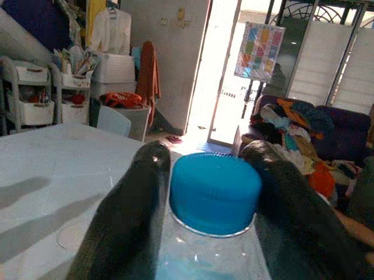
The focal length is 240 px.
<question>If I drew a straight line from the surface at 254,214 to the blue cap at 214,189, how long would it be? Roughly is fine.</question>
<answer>22 millimeters.</answer>
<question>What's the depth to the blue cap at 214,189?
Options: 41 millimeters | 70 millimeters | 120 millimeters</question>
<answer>70 millimeters</answer>
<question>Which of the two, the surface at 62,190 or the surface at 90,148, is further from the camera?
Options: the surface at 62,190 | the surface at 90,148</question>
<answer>the surface at 90,148</answer>
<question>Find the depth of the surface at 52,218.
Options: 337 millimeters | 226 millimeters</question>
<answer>337 millimeters</answer>
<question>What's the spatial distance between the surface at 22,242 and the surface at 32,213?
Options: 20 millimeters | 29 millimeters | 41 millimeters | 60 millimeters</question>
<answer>60 millimeters</answer>
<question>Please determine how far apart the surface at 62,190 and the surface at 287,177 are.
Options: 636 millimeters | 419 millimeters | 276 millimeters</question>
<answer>419 millimeters</answer>
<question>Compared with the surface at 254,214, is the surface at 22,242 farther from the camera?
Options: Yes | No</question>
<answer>Yes</answer>
